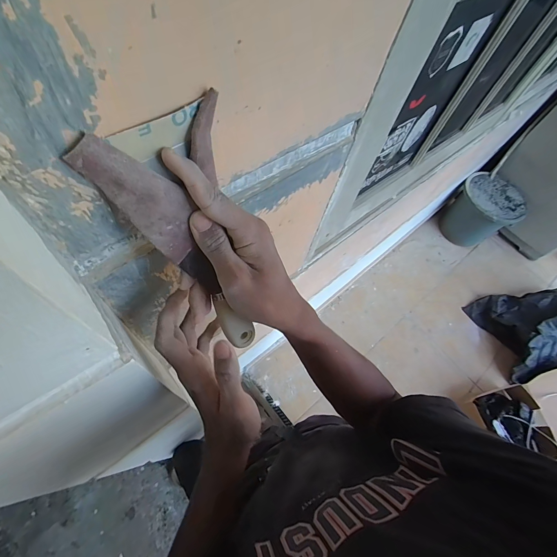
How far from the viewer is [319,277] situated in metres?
0.88

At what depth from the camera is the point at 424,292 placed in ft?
5.03

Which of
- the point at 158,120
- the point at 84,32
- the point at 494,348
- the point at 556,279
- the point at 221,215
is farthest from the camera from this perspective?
the point at 556,279

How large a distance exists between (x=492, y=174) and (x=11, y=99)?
1928mm

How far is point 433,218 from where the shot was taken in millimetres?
1727

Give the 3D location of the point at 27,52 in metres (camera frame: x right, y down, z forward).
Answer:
(-0.096, -0.087, 0.116)

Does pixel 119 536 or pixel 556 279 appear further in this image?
pixel 556 279

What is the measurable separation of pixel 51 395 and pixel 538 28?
0.96m

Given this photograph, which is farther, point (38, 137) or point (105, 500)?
point (105, 500)

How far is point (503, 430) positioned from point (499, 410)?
0.07 m

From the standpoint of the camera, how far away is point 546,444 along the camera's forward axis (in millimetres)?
1189

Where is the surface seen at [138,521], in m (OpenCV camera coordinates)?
(-0.537, 0.933, 1.160)

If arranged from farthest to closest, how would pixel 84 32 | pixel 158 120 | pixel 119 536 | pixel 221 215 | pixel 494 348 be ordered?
pixel 494 348, pixel 119 536, pixel 221 215, pixel 158 120, pixel 84 32

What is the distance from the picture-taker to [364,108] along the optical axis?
0.32 m

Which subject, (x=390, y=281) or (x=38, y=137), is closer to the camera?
(x=38, y=137)

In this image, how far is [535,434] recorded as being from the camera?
3.991 ft

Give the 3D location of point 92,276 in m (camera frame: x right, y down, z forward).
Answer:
(-0.145, -0.002, 0.236)

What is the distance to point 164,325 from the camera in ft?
0.88

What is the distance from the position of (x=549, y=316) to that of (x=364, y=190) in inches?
55.73

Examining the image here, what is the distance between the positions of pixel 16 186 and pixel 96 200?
0.04 metres

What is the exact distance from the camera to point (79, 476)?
0.37 meters

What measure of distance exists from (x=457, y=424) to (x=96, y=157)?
382 mm

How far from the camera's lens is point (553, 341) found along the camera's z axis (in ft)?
4.47
